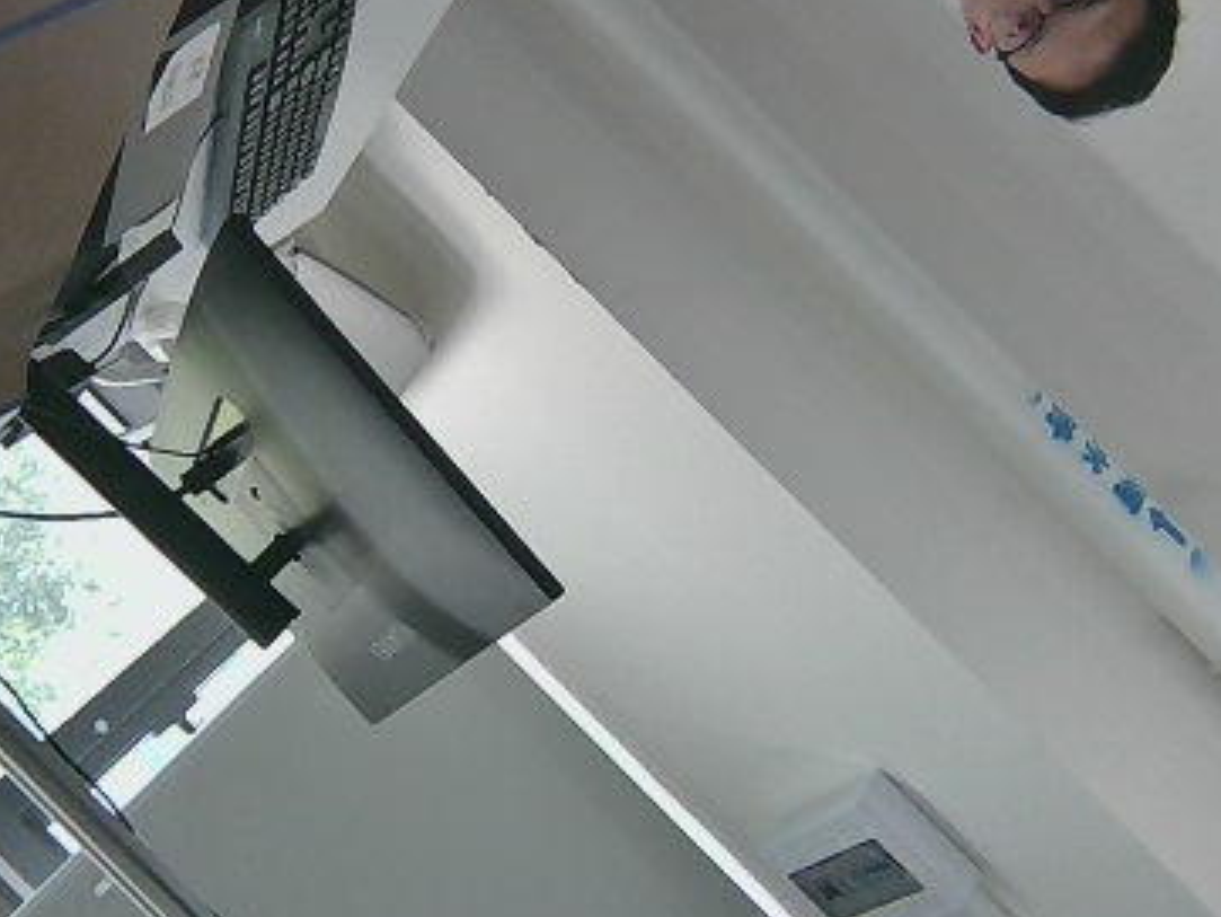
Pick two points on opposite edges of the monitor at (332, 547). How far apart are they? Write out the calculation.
Real size ≈ 31.3 cm
Edges: (169, 358), (443, 675)
Apparent size = √((443 - 169)² + (675 - 358)²) = 419 px
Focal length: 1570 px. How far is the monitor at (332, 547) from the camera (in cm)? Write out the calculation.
Depth = focal length × real size / apparent size = 1570 × 31.3 / 419 = 117.3 cm
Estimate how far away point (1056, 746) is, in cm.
233.2
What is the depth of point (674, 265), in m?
2.43
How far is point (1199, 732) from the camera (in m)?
2.45
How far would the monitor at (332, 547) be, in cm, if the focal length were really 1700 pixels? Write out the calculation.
Depth = focal length × real size / apparent size = 1700 × 31.3 / 419 = 127.0 cm
